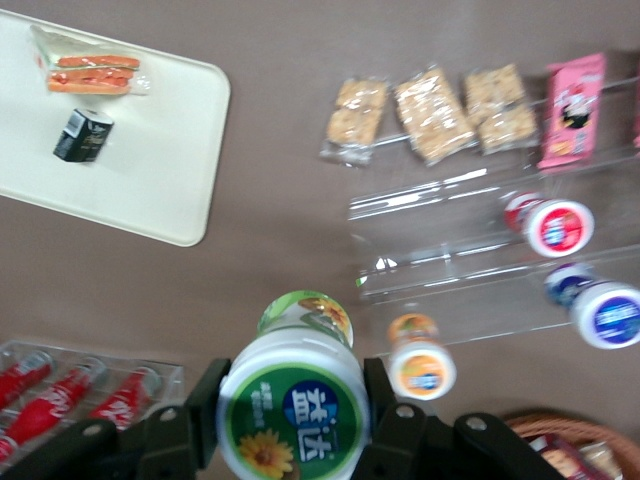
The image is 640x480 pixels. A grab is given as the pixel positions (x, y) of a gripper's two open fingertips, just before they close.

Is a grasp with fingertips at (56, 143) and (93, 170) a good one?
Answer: Yes

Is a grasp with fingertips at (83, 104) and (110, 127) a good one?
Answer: No

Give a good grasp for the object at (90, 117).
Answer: [[65, 119], [105, 154]]

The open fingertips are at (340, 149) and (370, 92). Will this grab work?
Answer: No

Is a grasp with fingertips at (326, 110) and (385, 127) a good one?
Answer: Yes

